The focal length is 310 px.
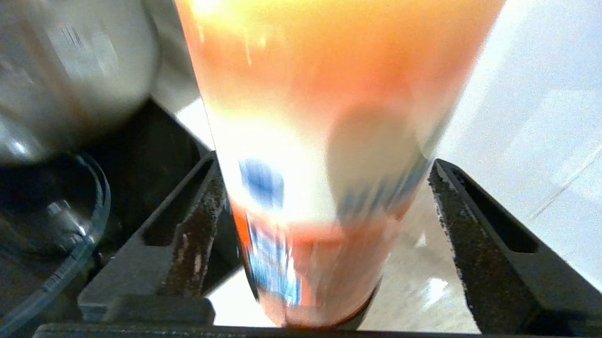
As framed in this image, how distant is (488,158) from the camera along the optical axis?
0.200 metres

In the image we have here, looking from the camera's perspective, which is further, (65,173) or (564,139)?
(65,173)

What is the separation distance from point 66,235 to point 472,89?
0.288 m

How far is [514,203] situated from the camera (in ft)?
0.657

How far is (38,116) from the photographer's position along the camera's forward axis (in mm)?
218

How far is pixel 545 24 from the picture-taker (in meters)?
0.142

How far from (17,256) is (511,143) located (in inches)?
12.85

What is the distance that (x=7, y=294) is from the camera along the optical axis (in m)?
0.187

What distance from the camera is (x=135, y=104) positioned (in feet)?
0.902

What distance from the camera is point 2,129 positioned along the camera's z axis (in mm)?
213

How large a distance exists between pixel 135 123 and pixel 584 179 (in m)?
0.338

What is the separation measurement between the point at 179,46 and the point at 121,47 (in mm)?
86

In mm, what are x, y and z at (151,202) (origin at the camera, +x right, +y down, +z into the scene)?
(-117, 22, 235)

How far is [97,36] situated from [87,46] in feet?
0.036

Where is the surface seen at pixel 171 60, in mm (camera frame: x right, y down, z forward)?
(-137, -118, 317)

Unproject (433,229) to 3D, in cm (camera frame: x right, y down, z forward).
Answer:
(9.7, 4.2, 22.5)

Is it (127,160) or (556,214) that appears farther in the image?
(127,160)

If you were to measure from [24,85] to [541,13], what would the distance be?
30.4 centimetres

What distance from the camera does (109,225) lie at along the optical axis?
22.0 centimetres

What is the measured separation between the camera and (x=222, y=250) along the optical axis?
21.1cm
